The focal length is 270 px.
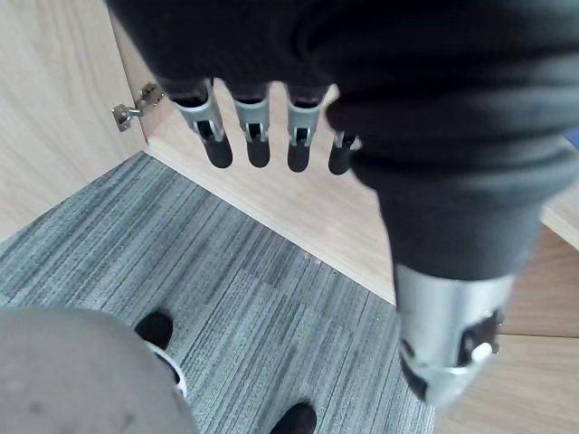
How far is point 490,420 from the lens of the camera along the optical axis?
0.512 m

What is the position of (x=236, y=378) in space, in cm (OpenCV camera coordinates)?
(-11.8, 30.2, 53.6)

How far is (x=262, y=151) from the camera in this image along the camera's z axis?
14.2 cm

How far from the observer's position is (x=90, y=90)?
34.3cm

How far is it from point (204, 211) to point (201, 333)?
25.1 centimetres

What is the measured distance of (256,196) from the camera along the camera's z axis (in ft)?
1.875

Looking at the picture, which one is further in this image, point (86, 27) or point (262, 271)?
point (262, 271)

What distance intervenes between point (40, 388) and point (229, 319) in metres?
0.494

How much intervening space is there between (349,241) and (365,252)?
44 millimetres

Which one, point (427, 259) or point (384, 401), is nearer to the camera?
point (427, 259)

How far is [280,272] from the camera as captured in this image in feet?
2.042

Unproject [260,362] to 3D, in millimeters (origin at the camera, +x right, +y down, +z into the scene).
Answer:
(-75, 282, 559)

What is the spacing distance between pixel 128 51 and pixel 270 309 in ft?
1.637

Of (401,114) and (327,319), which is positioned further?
(327,319)

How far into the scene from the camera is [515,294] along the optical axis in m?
0.539

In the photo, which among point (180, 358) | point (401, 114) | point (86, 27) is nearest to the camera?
point (401, 114)

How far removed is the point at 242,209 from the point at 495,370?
608 millimetres

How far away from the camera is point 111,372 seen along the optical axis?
10.6 centimetres

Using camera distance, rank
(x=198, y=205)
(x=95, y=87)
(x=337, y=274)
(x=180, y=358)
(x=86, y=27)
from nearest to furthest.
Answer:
(x=86, y=27) → (x=95, y=87) → (x=180, y=358) → (x=198, y=205) → (x=337, y=274)

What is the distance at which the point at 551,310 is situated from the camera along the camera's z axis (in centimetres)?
48.1

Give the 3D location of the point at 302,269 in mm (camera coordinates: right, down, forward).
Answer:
(14, 107, 642)

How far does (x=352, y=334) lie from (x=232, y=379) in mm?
280

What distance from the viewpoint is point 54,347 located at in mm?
101
